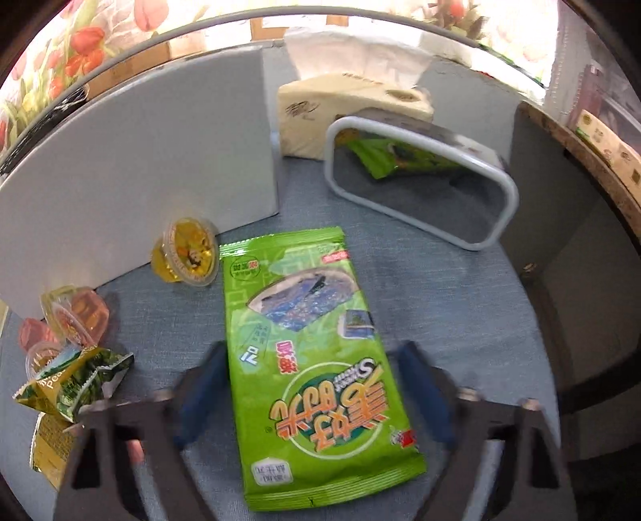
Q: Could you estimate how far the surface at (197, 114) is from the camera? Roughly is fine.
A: ~9 cm
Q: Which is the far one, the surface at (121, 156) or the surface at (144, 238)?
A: the surface at (144, 238)
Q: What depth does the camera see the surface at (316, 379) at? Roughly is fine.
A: ~10 cm
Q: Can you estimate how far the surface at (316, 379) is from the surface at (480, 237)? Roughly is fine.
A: ~14 cm
